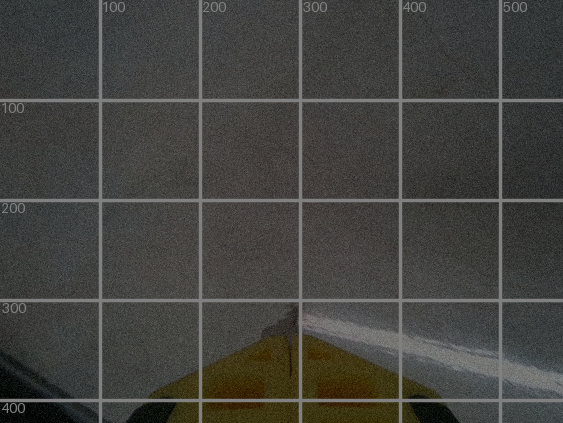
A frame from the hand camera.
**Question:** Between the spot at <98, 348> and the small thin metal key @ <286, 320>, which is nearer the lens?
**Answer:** the small thin metal key @ <286, 320>

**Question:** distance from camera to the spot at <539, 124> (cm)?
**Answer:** 12.5 cm

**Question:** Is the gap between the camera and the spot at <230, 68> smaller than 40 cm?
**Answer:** yes

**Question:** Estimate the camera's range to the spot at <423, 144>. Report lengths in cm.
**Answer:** 14.6 cm

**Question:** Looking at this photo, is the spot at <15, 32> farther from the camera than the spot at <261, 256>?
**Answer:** yes

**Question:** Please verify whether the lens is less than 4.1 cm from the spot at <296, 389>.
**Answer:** no

